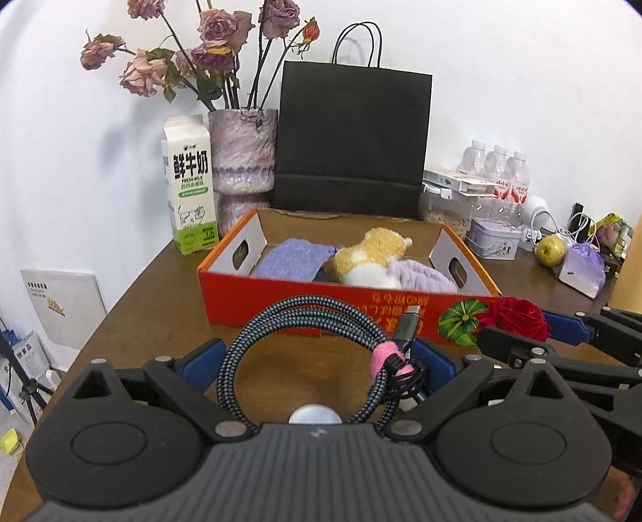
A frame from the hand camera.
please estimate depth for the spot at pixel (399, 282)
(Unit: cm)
33.2
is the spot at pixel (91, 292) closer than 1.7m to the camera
Yes.
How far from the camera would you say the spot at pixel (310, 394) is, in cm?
24.8
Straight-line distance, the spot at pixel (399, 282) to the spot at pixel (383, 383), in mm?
226
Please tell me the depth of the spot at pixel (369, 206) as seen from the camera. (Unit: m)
0.505
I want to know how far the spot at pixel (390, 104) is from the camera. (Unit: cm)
42.4
